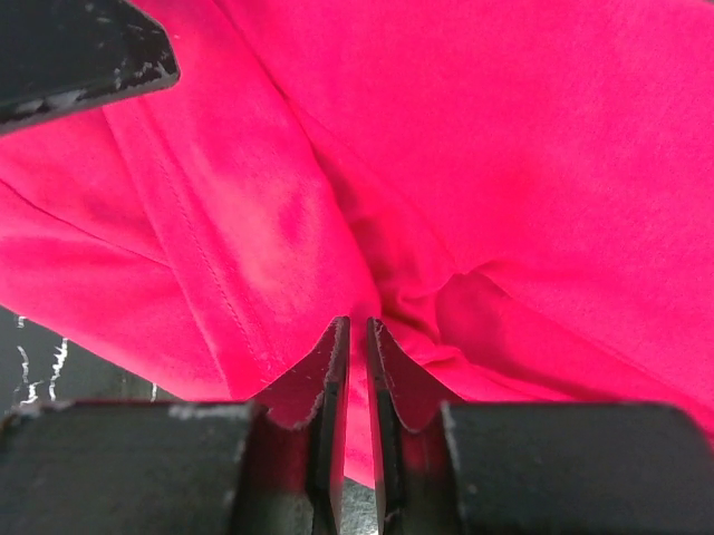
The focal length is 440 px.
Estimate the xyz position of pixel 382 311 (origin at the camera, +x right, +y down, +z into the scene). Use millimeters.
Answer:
(8, 15, 165)

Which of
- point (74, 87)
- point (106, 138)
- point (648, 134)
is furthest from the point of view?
point (106, 138)

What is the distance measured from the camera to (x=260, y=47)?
0.17m

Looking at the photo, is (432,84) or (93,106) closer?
(93,106)

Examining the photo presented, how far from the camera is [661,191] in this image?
0.15 m

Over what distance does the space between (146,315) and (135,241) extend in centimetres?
3.1

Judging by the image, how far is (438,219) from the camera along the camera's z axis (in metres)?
0.16

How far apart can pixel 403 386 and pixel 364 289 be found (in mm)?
71

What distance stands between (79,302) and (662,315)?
8.95 inches

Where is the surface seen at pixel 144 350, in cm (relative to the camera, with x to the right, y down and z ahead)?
(-8.9, 3.2, 17.9)

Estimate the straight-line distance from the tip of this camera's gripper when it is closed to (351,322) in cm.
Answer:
1.4

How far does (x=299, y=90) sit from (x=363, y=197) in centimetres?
4.8

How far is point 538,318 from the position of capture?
0.546ft

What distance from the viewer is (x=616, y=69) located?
14.8 cm

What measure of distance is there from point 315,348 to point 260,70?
111 millimetres

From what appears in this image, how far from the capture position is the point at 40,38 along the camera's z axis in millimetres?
81

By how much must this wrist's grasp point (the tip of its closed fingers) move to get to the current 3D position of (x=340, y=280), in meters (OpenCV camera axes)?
(-0.006, -0.016, 0.012)

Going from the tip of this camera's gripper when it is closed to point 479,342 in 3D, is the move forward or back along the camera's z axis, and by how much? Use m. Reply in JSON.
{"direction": "forward", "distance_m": 0.022}

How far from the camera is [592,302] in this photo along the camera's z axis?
159 mm

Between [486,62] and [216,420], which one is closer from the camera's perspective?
[216,420]

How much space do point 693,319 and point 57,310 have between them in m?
0.25

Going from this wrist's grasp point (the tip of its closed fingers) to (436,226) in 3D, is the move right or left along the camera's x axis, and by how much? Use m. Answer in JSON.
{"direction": "right", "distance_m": 0.029}

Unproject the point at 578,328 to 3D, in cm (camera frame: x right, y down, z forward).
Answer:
(8.1, 2.1, 16.2)

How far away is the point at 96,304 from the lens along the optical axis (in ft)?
0.59

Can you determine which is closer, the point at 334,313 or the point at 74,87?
the point at 74,87

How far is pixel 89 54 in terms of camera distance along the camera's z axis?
8.7 cm

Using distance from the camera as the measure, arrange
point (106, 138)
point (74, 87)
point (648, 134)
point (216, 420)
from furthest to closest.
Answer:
point (106, 138) → point (648, 134) → point (74, 87) → point (216, 420)
